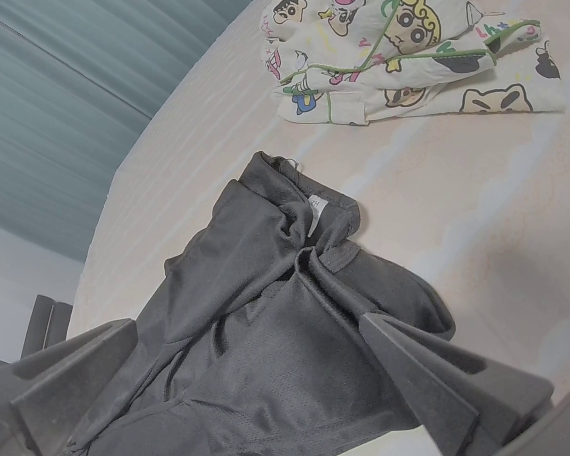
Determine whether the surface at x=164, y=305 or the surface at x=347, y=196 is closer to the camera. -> The surface at x=347, y=196.
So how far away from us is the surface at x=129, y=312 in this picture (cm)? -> 32.7 centimeters.
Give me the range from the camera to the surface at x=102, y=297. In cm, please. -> 44.2 centimeters.
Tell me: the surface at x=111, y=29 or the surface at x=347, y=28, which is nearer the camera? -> The surface at x=347, y=28.
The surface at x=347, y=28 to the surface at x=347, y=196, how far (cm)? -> 13.8 centimeters.
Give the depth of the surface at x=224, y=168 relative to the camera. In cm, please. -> 31.1 centimeters.
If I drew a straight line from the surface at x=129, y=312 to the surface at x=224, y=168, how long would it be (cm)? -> 27.1 centimeters.
